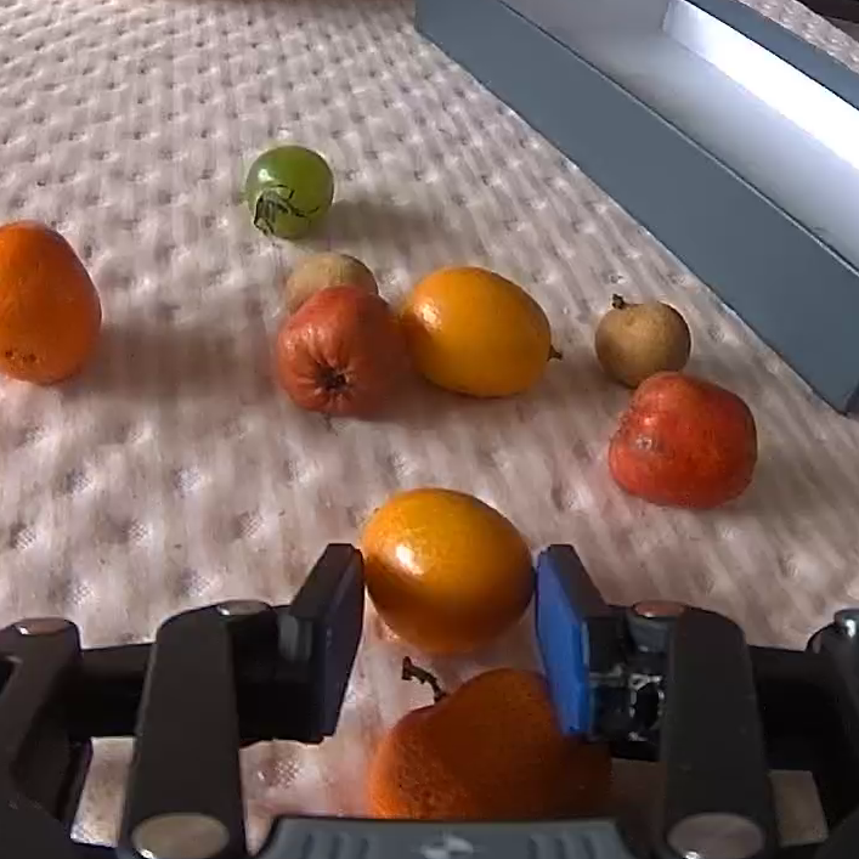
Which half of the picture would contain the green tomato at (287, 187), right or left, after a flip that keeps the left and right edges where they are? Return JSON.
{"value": "left"}
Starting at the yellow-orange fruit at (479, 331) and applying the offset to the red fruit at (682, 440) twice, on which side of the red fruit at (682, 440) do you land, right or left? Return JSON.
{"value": "right"}
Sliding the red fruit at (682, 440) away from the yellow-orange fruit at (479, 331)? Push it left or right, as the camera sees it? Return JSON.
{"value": "right"}
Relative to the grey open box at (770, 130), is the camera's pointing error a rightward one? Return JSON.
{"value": "no"}
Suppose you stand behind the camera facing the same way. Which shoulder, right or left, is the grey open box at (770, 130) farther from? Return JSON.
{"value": "left"}
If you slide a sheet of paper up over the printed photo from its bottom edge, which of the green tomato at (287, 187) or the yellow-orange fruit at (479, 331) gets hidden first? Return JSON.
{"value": "the yellow-orange fruit"}
